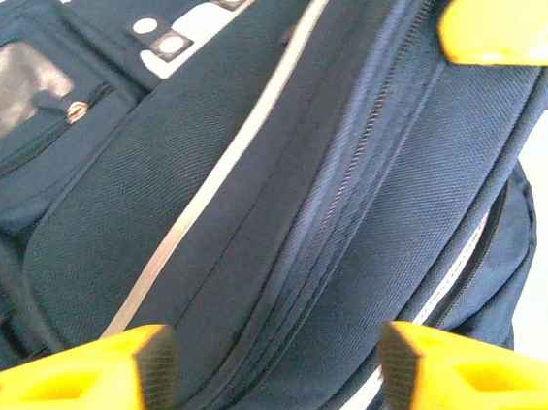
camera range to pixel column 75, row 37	274 millimetres
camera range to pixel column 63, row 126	238 millimetres
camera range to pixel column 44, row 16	282 millimetres
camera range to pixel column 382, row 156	118 millimetres
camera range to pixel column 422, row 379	71 millimetres
